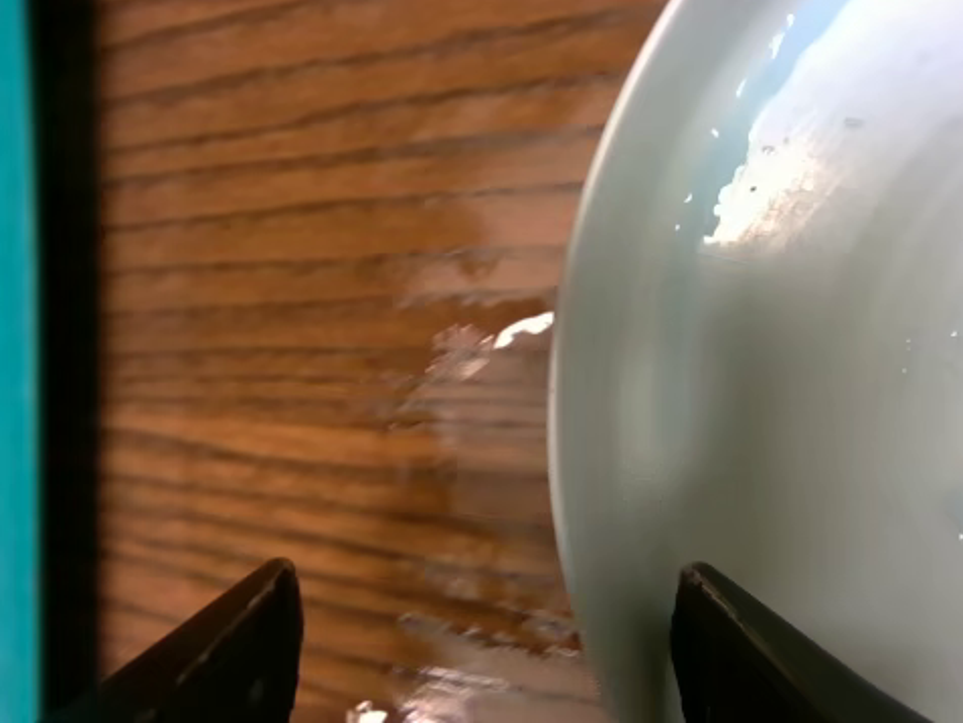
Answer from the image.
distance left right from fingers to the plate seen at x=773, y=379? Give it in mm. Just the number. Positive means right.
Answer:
44
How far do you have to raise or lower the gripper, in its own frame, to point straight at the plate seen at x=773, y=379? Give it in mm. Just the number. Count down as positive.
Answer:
-27
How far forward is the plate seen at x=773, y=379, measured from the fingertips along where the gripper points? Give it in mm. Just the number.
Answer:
17
